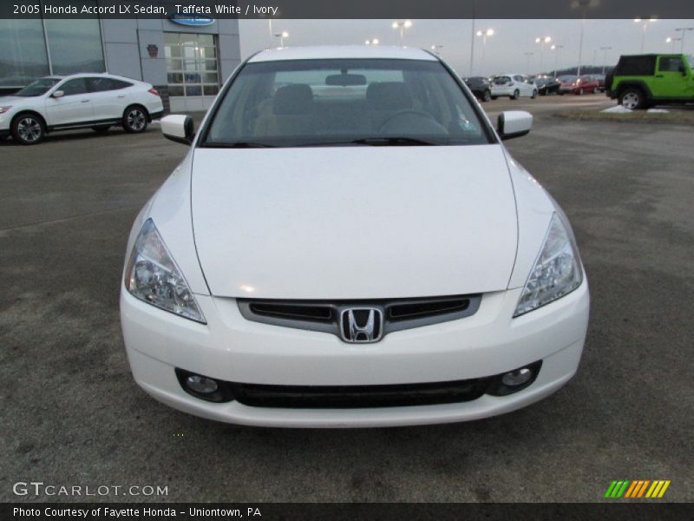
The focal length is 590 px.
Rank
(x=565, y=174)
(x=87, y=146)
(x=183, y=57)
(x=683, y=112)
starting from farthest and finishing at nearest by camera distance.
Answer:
(x=183, y=57) → (x=683, y=112) → (x=87, y=146) → (x=565, y=174)

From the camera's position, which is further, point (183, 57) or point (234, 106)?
point (183, 57)

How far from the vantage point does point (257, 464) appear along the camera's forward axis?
217 centimetres

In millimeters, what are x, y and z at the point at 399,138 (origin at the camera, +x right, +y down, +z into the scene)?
(271, -630, 3027)

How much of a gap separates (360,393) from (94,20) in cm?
2058

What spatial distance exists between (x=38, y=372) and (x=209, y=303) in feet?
4.55

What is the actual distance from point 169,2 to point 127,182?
51.2ft

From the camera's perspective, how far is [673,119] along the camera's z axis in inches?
597

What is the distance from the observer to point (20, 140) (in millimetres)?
12633

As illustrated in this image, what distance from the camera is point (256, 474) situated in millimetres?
2123

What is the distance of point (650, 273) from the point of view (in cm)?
411

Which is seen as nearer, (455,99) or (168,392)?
(168,392)

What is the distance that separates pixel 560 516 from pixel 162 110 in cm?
1539

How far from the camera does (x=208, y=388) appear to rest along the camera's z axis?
2.01 metres

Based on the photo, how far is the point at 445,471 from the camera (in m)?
2.13

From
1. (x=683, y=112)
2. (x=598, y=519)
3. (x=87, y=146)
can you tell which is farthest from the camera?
(x=683, y=112)

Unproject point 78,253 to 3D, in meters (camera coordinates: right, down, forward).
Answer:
(-2.16, -0.05, 4.72)

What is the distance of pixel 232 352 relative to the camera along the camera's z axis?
189cm

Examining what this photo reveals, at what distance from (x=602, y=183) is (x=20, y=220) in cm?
671

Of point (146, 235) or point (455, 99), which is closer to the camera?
point (146, 235)

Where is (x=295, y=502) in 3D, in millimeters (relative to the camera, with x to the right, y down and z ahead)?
(-177, 826, 2002)

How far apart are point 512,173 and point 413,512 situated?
1.51m

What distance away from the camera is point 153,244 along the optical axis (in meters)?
2.22
